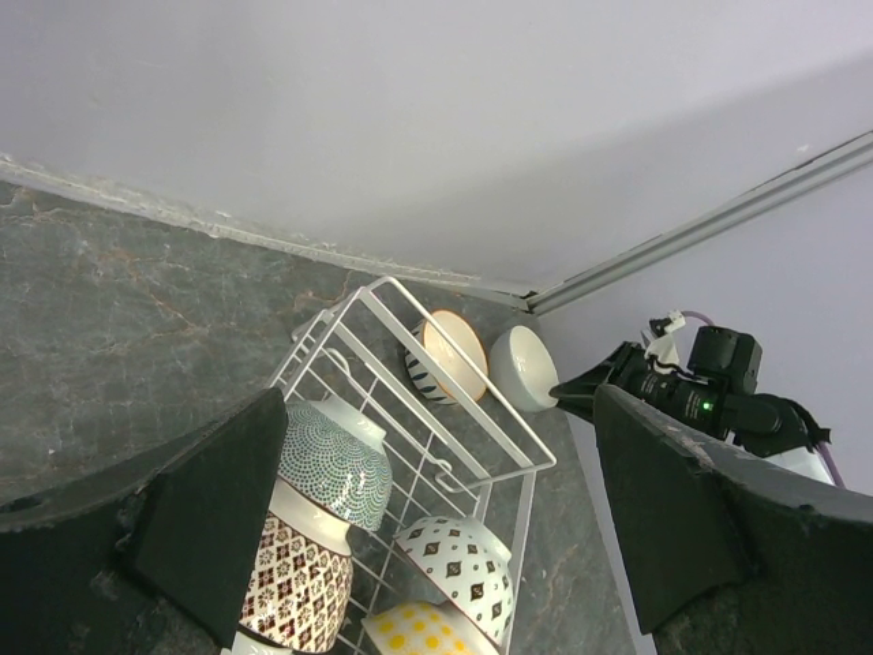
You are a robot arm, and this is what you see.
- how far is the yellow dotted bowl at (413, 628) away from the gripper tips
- Around 273 millimeters, I'd say.
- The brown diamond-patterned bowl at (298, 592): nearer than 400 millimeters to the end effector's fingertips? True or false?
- True
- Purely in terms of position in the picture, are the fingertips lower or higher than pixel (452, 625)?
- The fingertips are higher in the picture.
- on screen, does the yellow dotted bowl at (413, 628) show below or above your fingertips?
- The yellow dotted bowl at (413, 628) appears below the fingertips in the photo.
